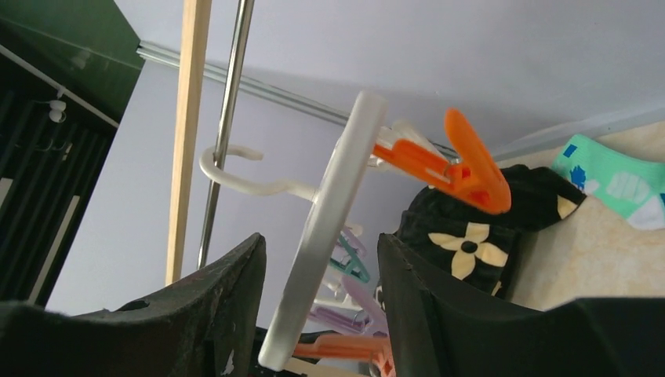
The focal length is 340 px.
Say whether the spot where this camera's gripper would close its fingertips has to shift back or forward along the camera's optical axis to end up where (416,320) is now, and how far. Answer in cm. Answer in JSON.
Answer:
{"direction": "back", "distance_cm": 6.3}

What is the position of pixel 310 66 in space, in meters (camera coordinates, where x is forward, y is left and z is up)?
(0.738, 0.048, 0.271)

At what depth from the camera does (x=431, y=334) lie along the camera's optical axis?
0.073 m

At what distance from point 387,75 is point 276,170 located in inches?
14.84

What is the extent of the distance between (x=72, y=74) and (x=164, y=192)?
55.96 inches

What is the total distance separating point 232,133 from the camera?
2.893 feet

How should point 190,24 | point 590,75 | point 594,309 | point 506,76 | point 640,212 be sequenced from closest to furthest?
point 594,309 → point 190,24 → point 640,212 → point 590,75 → point 506,76

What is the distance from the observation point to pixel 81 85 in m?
1.892

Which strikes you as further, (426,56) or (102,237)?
(102,237)

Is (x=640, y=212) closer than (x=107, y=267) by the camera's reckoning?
Yes

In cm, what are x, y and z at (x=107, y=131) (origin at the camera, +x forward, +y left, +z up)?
(275.8, 185.5, 48.7)

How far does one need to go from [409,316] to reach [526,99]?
2.195 feet

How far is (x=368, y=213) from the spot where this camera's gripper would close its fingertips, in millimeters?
792

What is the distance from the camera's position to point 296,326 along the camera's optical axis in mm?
138

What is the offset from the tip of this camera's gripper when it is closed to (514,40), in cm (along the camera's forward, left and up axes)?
(34.4, -27.1, 24.1)

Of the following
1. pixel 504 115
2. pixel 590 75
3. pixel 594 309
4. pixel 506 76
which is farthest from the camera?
pixel 504 115

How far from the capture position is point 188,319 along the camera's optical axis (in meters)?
0.064

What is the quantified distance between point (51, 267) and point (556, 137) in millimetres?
3240

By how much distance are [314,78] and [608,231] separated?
24.65 inches

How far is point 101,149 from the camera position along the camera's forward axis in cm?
278.6

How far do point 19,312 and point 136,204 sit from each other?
907 mm

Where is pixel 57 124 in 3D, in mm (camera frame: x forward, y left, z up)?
(2287, 1880, 453)

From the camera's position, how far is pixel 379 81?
0.714 m

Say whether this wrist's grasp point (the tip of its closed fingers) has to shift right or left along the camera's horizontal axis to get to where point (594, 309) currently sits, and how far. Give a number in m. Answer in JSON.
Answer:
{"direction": "right", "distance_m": 0.031}

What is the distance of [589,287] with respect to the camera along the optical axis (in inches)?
20.41

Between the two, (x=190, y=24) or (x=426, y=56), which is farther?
(x=426, y=56)

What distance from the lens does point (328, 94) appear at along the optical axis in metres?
0.848
